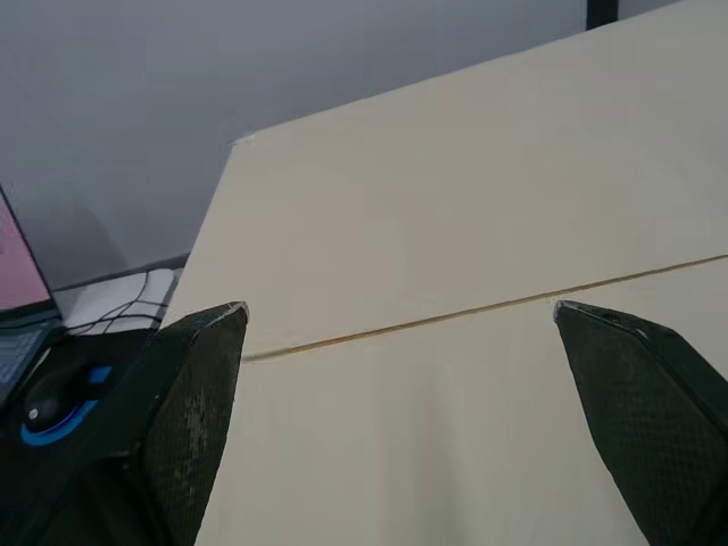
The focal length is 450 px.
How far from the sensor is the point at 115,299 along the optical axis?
2.388ft

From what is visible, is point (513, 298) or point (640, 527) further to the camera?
point (513, 298)

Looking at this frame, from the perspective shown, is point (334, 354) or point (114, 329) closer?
point (334, 354)

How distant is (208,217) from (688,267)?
0.441 metres

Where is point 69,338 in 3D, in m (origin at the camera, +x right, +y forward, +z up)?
(-0.447, 0.672, -0.096)

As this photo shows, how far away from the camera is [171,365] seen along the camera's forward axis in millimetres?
66

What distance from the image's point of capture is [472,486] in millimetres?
206

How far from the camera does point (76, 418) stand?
54.2 cm

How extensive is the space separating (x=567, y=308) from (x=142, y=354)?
0.083 meters

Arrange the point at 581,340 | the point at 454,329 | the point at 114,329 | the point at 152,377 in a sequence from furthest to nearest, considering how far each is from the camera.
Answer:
the point at 114,329 → the point at 454,329 → the point at 581,340 → the point at 152,377

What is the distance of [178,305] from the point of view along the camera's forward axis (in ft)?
1.292

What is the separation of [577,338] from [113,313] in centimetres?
74.9

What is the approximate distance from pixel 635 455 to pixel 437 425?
6.66 inches

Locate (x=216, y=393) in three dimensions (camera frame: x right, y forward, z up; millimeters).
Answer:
(-26, 79, -21)

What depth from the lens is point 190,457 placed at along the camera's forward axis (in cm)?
6.6

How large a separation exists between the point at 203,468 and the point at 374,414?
0.620 feet

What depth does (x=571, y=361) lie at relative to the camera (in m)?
0.097

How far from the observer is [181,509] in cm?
6.3

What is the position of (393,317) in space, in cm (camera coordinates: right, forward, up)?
(1.8, 30.0, -2.9)

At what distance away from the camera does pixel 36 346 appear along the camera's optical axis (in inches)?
26.12

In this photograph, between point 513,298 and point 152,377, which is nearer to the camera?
point 152,377

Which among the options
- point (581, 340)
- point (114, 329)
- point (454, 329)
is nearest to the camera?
point (581, 340)

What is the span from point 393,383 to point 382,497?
6.5cm
